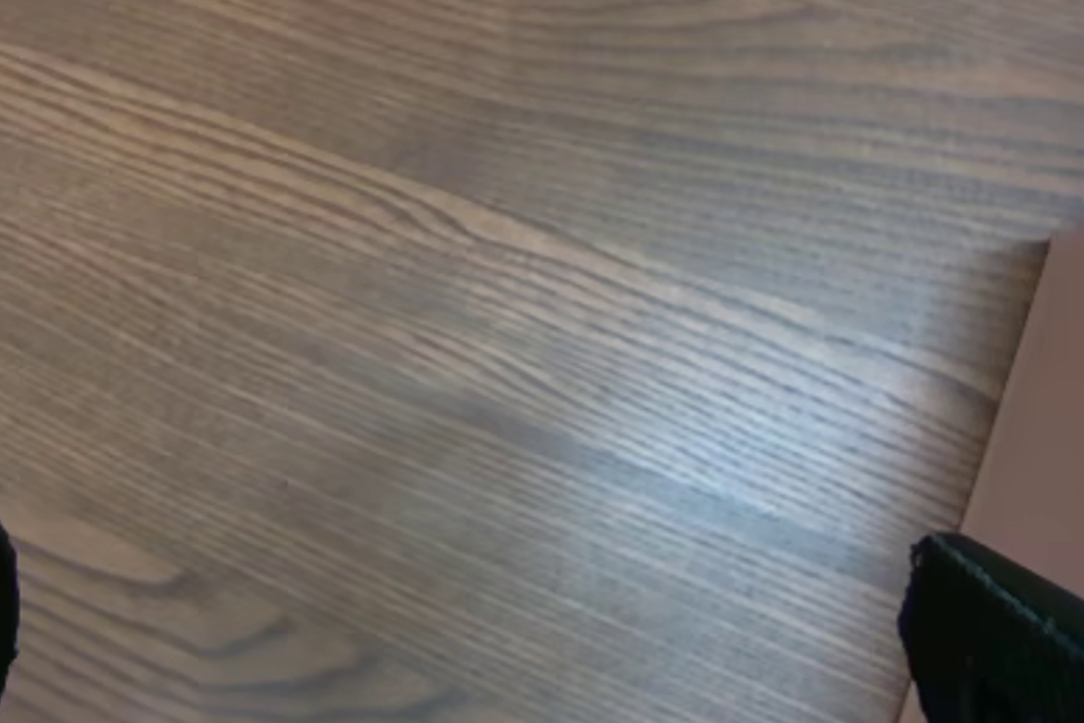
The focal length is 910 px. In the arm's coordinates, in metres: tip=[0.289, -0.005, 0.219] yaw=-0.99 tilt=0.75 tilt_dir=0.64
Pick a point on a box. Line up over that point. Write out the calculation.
Box: pixel (1077, 495)
Where the gripper would land: (503, 534)
Offset right in the picture ≈ 0.156 m
Offset up in the picture ≈ 0.011 m
Picture right, in the arm's axes = (cos(yaw), sin(yaw)) = (cos(-0.99), sin(-0.99)) = (0.549, -0.836)
Picture up, in the arm's axes = (-sin(yaw), cos(yaw)) = (0.836, 0.549)
Move = offset right · picture right + offset up · picture up = 0.156 · (0.549, -0.836) + 0.011 · (0.836, 0.549) = (0.095, -0.124) m
Goal = tip + move = (0.289, -0.005) + (0.095, -0.124) = (0.384, -0.129) m
Length of the move = √(0.095² + (-0.124)²) = 0.156 m
Lined up to begin with (within 0.02 m)? 0.156 ≥ 0.02, so no
